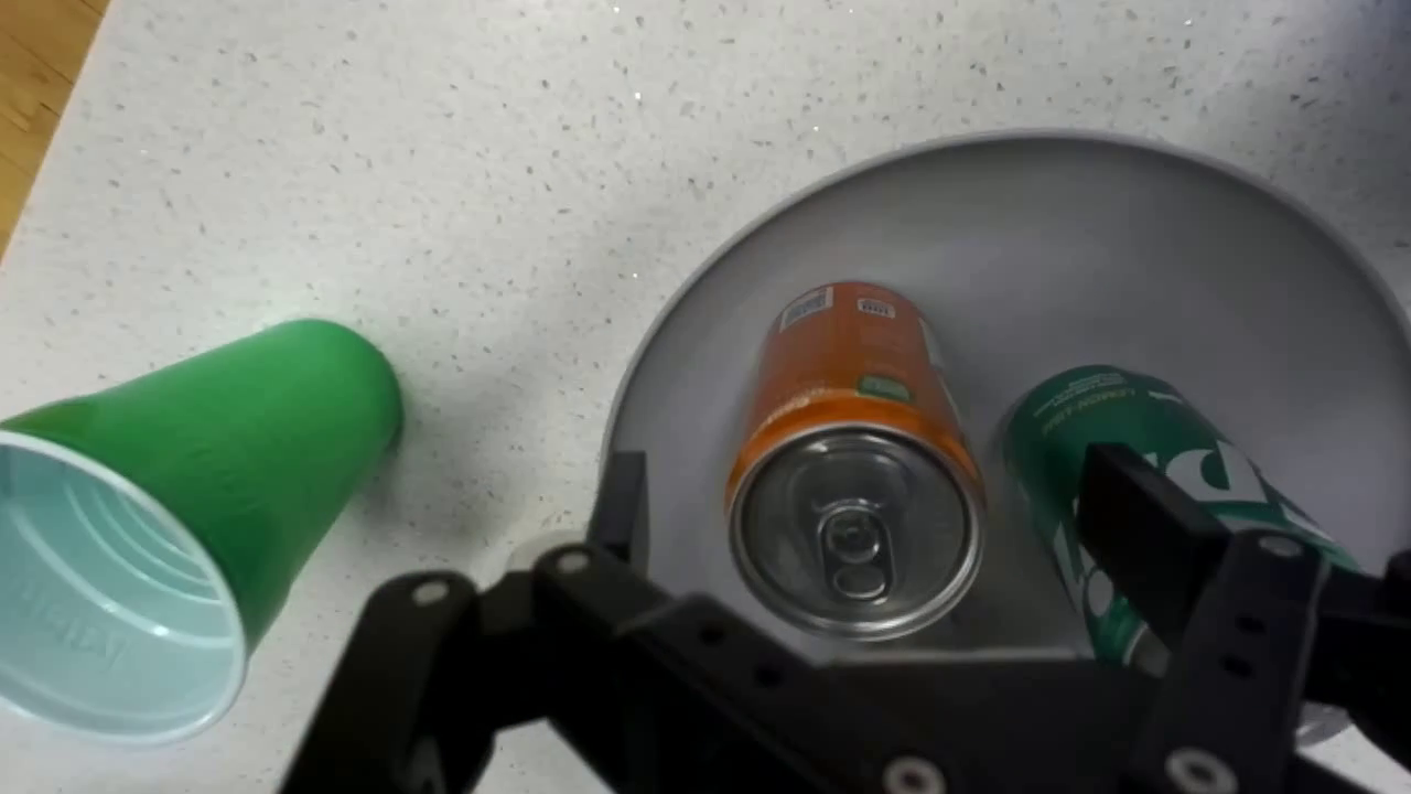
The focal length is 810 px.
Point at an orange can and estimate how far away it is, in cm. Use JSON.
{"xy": [854, 503], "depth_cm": 17.0}
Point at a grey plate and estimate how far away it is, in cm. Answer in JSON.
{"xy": [1085, 249], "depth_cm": 23.9}
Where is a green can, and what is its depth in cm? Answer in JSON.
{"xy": [1099, 404], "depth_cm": 23.2}
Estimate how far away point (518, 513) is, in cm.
30.2
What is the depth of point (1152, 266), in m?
0.24
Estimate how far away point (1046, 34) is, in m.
0.22
